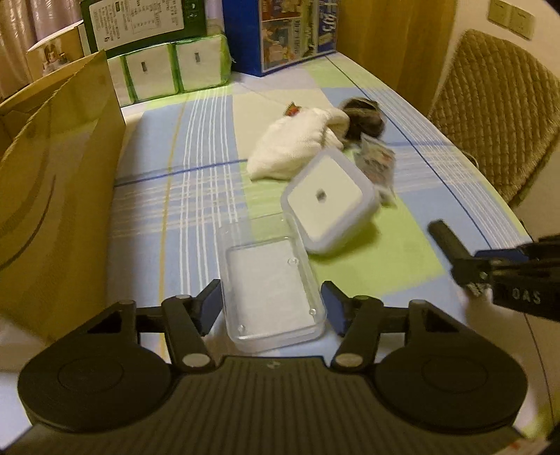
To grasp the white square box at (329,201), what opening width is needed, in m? Maybe 0.060 metres.
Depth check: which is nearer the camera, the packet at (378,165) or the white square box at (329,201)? The white square box sits closer.
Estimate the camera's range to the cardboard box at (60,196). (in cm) About 12.9 centimetres.
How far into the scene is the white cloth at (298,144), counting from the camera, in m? Somewhere near 0.220 metres.
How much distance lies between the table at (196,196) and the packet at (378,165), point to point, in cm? Around 17.6 centimetres, point to point.
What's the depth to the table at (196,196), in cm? Maybe 23.8 centimetres.
